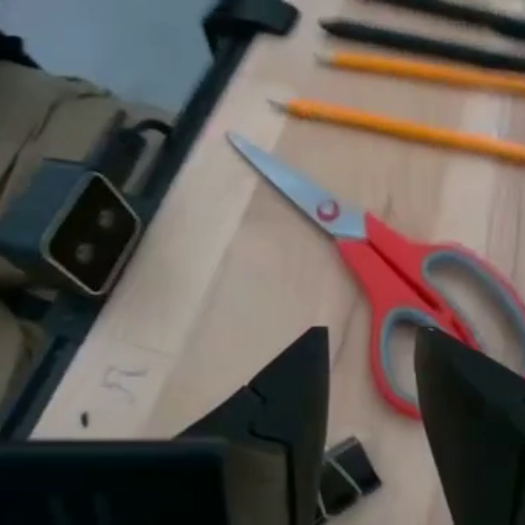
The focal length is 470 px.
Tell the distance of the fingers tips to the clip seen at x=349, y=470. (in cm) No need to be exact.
I estimate 9 cm.
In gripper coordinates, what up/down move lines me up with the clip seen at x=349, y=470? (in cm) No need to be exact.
Go 8 cm down.
